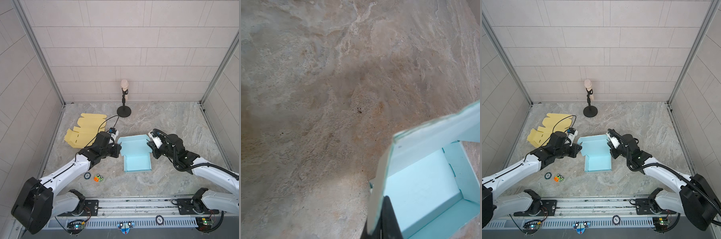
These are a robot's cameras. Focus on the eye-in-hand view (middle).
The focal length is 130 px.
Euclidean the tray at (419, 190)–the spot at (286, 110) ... 23.0 centimetres
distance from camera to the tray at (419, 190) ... 19.8 centimetres
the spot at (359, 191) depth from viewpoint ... 19.9 centimetres
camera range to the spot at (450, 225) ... 17.2 centimetres
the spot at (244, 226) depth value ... 16.2 centimetres
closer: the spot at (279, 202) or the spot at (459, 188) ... the spot at (279, 202)
